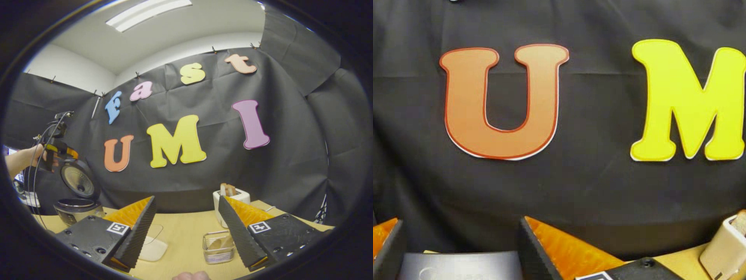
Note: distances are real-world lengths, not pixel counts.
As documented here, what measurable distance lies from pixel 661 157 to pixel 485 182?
41.2 centimetres

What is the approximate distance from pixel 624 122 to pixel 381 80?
636mm

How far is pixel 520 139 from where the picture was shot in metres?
0.52

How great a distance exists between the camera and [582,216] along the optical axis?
53.1 centimetres

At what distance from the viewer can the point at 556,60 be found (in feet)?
1.67

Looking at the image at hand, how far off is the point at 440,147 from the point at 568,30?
17.47 inches

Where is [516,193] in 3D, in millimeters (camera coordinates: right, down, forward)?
(-91, 139, 525)

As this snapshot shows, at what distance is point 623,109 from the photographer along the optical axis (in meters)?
0.50

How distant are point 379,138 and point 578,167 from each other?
1.784 ft

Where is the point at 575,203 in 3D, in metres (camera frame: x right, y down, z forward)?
(0.046, 0.160, 0.527)

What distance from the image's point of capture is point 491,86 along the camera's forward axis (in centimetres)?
52.7

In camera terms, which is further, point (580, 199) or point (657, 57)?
point (580, 199)

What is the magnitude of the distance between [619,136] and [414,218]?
632mm

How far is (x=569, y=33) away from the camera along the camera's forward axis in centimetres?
49.7

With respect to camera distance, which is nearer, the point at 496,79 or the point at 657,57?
the point at 657,57

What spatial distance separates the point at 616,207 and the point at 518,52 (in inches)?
18.17

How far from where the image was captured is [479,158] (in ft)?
1.73

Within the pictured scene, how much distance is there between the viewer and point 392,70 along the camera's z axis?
49.7 centimetres

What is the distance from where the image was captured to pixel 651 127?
0.49 metres

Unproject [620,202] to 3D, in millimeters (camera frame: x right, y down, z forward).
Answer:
(150, 156, 525)
